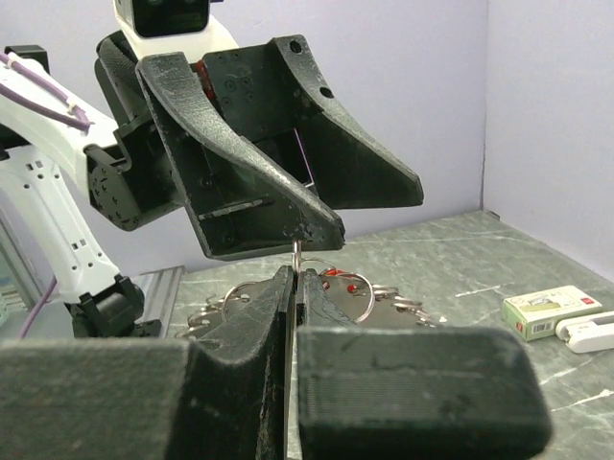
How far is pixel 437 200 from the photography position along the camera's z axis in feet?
2.950

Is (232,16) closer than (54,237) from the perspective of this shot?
No

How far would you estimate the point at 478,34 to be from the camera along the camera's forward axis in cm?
76.3

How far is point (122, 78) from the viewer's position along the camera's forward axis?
24.5 centimetres

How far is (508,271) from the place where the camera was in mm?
659

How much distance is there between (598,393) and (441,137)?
56.8 centimetres

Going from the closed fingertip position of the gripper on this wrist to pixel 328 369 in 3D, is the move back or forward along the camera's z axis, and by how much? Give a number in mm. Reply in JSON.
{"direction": "back", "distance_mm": 117}

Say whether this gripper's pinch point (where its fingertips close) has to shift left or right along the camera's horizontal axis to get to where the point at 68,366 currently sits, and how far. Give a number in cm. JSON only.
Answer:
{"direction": "left", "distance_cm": 1.8}

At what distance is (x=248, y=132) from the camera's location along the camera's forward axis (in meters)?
0.204

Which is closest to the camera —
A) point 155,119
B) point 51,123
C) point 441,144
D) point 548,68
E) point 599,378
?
point 155,119

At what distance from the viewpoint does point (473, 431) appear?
1.14 inches

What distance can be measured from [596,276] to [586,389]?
26.0 centimetres

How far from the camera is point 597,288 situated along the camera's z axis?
0.587 m

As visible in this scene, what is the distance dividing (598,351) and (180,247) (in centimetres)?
75.1

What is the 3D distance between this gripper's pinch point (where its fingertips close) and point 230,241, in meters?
0.058

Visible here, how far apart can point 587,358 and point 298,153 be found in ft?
1.571

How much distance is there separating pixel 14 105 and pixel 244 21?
442mm

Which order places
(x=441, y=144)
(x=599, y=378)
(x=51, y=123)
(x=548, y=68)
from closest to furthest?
1. (x=51, y=123)
2. (x=599, y=378)
3. (x=548, y=68)
4. (x=441, y=144)

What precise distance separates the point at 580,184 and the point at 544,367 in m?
0.341

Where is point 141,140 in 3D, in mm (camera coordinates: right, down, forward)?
(-127, -64, 276)

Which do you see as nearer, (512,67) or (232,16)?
(232,16)

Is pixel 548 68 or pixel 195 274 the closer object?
pixel 548 68

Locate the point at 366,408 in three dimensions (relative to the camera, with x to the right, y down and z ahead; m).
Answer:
(0.004, 0.015, 0.030)

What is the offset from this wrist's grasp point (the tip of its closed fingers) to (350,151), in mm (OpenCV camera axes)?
(21, -54, 37)

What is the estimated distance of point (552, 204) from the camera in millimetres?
704

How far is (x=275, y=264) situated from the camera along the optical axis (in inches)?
31.20

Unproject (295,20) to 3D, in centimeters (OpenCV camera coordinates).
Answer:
(-3.5, -38.0, 68.7)
